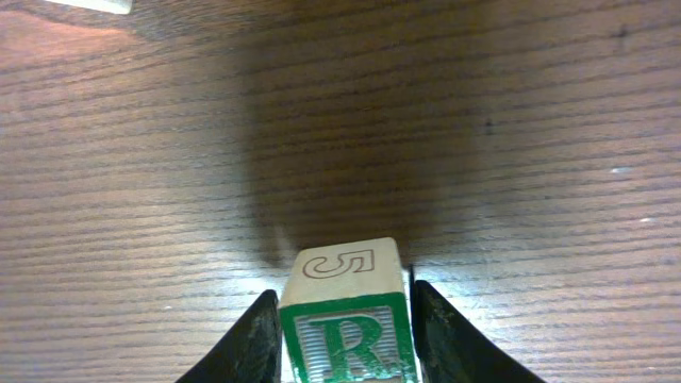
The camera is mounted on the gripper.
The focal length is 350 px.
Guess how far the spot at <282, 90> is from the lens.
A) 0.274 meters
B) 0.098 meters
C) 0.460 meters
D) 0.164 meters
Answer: B
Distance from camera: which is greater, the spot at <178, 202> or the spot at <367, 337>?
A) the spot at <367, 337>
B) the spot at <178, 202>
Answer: B
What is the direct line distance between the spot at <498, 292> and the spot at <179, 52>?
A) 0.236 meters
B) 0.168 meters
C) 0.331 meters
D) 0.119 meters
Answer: D
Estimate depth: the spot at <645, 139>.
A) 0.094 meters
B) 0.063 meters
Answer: A
